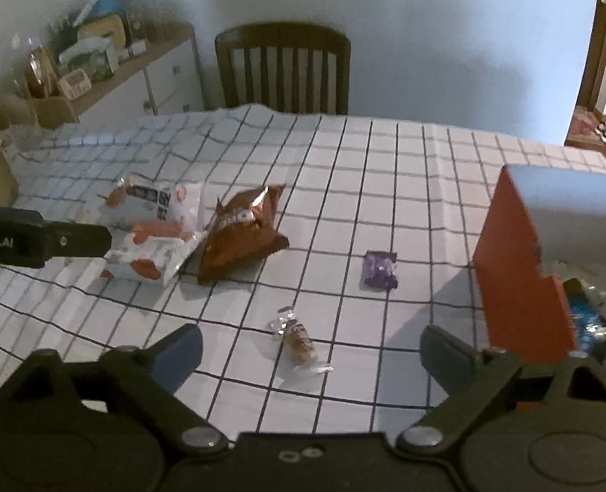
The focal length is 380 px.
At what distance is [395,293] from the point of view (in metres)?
0.315

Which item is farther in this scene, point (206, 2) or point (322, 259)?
point (206, 2)

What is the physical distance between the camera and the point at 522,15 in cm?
81.0

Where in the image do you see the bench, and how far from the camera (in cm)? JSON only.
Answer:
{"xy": [372, 160], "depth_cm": 45.9}

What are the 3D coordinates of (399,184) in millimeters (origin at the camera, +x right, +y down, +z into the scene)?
(111, -71, 422)

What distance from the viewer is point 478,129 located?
1112mm

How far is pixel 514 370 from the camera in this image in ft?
0.247

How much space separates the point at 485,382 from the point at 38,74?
36.31 inches

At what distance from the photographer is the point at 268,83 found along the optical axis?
1.125m

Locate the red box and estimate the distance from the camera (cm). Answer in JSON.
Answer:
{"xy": [519, 266], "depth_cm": 22.8}

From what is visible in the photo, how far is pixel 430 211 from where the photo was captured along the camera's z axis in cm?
38.6

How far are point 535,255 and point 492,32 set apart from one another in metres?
1.014

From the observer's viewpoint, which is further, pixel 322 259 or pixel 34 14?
pixel 34 14

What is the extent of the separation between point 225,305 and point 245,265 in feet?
0.152

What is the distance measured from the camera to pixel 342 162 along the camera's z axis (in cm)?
46.1

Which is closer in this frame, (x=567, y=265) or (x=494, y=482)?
(x=494, y=482)

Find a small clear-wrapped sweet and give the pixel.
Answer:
[299, 339]

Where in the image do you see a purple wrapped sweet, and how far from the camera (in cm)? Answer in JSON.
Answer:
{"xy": [380, 271], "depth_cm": 32.4}

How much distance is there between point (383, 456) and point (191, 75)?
1.248 metres

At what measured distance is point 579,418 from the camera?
0.052 metres

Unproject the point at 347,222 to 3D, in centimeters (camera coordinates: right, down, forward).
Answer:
(4.5, -2.4, 38.1)
